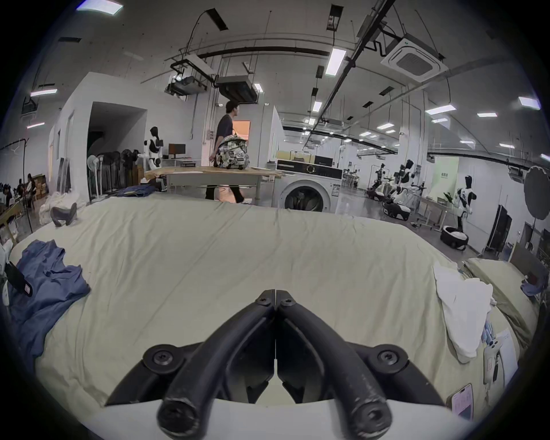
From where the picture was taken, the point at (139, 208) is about 61.4 centimeters away.
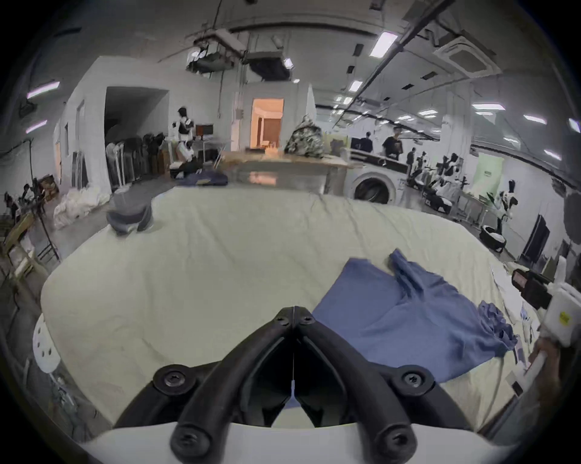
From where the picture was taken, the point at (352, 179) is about 140.7 centimeters away.
